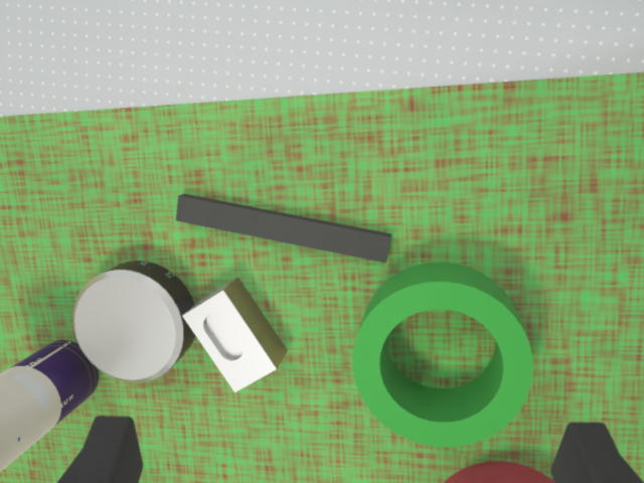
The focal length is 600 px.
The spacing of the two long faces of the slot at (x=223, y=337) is 2cm.
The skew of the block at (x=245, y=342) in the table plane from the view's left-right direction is 56 degrees.
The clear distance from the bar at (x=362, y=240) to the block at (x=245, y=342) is 3cm.
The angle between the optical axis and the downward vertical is 16 degrees.
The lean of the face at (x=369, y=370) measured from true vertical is 90 degrees.
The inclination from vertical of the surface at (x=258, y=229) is 90 degrees.
